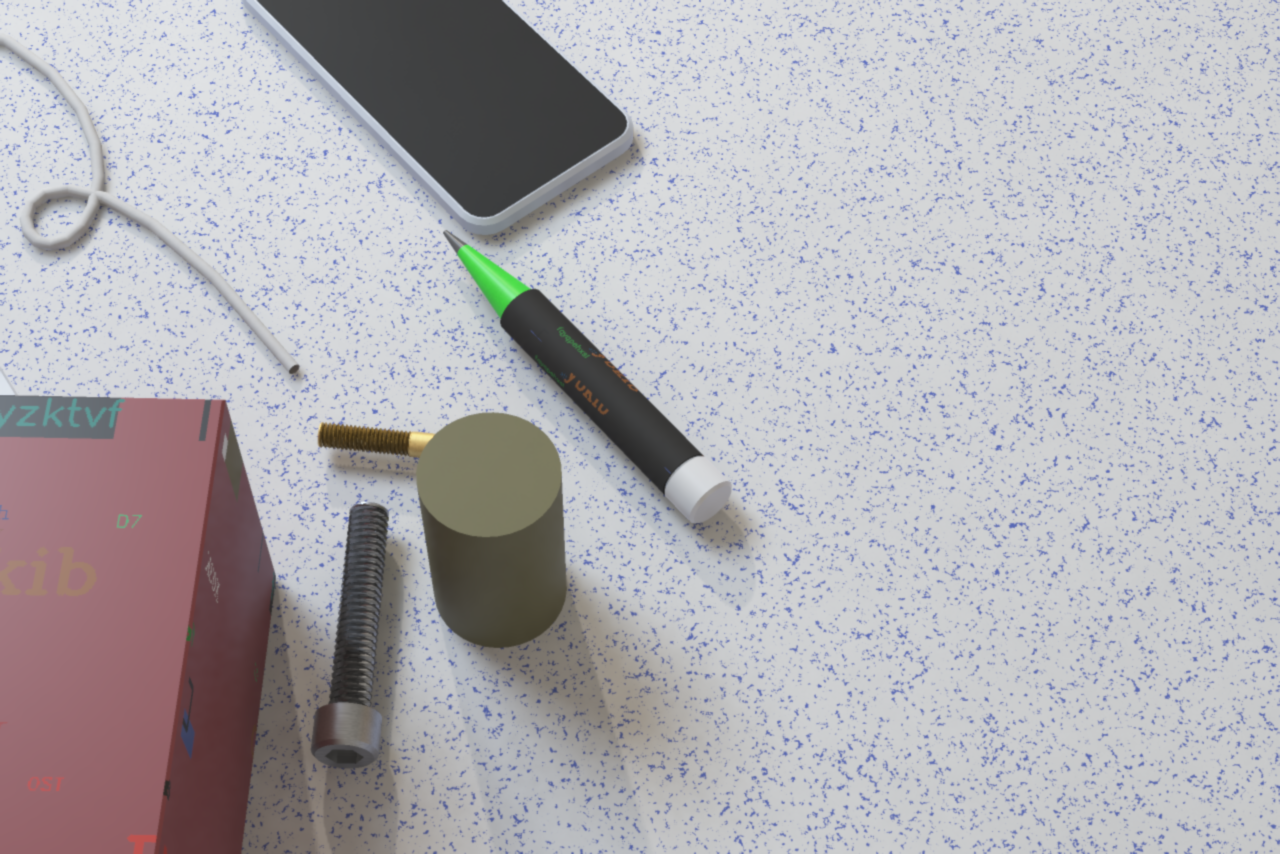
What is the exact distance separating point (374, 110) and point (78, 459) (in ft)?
0.71

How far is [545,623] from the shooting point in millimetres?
608

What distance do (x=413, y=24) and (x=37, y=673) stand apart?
0.31 m

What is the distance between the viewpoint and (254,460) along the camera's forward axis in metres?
0.64

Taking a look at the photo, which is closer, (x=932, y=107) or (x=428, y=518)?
(x=428, y=518)

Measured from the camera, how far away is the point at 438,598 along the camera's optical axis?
0.60m

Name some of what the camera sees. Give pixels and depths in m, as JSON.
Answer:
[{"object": "cylinder", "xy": [494, 528], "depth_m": 0.555}, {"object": "bolt", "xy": [355, 648], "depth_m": 0.592}]

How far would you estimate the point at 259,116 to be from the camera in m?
0.71

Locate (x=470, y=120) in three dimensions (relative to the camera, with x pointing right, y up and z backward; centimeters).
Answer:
(-5.6, 10.1, -70.3)

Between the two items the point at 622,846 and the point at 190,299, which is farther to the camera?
the point at 190,299

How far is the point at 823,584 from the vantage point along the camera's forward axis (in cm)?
62.0

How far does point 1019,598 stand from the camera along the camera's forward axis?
24.34 inches

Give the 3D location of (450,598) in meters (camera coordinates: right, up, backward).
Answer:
(-0.053, -0.048, -0.592)

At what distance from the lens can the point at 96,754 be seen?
48.6 centimetres

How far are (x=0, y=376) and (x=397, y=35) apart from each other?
18.9 cm

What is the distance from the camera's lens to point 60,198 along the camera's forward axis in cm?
69.4

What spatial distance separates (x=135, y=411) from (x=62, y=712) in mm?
83
